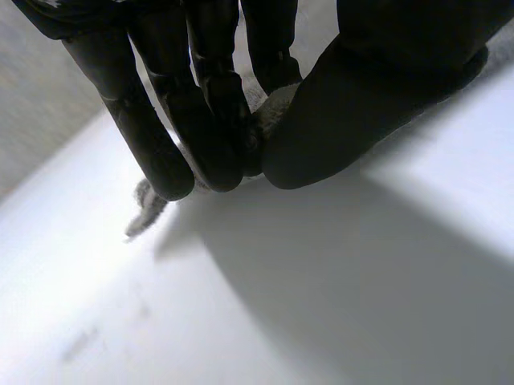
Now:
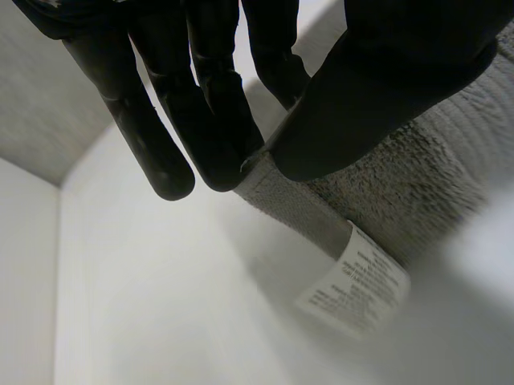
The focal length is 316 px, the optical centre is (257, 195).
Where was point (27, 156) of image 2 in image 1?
out of view
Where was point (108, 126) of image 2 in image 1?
[42, 163]
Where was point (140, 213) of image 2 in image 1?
[23, 261]
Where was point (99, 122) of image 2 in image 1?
[32, 158]
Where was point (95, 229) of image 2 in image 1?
out of view
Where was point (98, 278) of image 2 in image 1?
out of view
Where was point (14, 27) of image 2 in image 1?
out of view
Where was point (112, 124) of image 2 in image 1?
[47, 161]
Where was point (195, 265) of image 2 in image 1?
[43, 333]
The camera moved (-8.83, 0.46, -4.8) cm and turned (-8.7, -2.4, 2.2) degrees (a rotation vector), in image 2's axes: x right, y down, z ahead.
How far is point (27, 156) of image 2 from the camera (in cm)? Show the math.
Match in image 1: out of view, so can't triangulate
Depth ≈ 63.9 cm
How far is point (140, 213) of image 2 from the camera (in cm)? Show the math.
Match in image 1: (23, 261)
Lens distortion: small
Corrected for the turn = (23, 261) rotated by (8.7, 2.4, -2.2) degrees = (49, 219)
Disparity in x = 49 − 140 = -91 px
Pixels from centre = 49 − 257 = -208 px
Depth = (focal length × move right − pixels from centre × move ahead) ÷ disparity = (316 × (-8.83) − (-208) × (-4.8)) ÷ (-91) = (-2790.28 − 998.4) ÷ (-91) = -3788.68 ÷ (-91) = 41.6 cm
